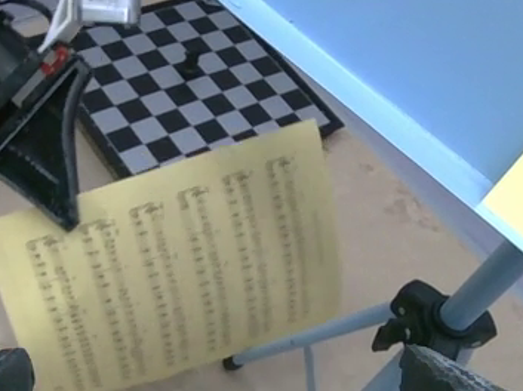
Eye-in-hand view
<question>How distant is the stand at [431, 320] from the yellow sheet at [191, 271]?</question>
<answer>~22.5 cm</answer>
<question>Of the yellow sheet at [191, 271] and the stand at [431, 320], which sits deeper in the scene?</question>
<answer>The yellow sheet</answer>
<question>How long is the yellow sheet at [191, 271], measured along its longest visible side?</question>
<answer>~28.6 cm</answer>
